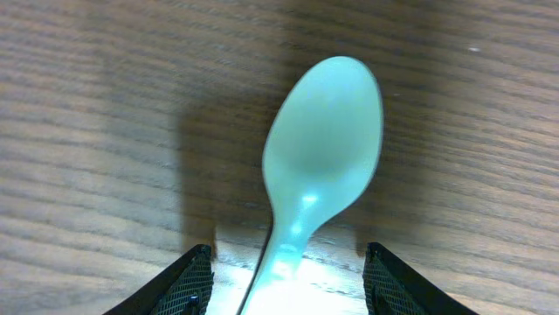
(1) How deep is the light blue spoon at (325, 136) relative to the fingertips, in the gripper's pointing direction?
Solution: 1cm
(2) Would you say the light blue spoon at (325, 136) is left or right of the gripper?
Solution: right
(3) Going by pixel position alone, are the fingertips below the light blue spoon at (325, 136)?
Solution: yes
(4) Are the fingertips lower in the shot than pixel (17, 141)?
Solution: yes
